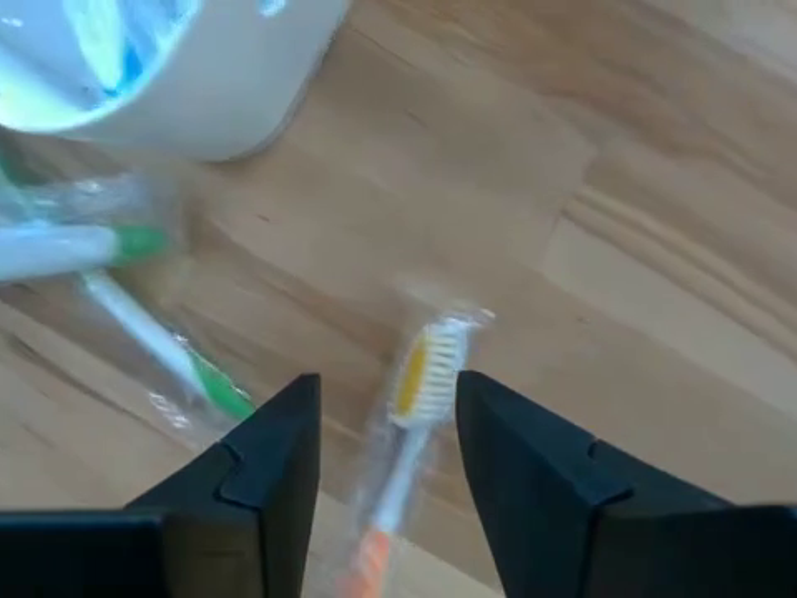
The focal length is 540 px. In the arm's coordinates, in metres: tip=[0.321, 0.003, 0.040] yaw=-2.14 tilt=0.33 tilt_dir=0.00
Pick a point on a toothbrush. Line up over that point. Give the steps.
Toothbrush: at (425, 389)
Spot straight below the gripper: (412, 351)
Offset right in the picture ≈ 0.004 m
Offset up in the picture ≈ -0.010 m
Picture right, in the arm's axes = (cos(yaw), sin(yaw)) = (cos(-2.14), sin(-2.14)) = (-0.539, -0.842)
Picture up, in the arm's axes = (-sin(yaw), cos(yaw)) = (0.842, -0.539)
Move = offset right * picture right + offset up * picture up = 0.004 * (-0.539, -0.842) + (-0.010) * (0.842, -0.539) = (-0.011, 0.002) m
Target = tip + move = (0.321, 0.003) + (-0.011, 0.002) = (0.310, 0.005) m
Length of the move = sqrt((-0.011)^2 + 0.002^2) = 0.011 m
Already lined up (within 0.02 m)? 0.011 < 0.02, so yes
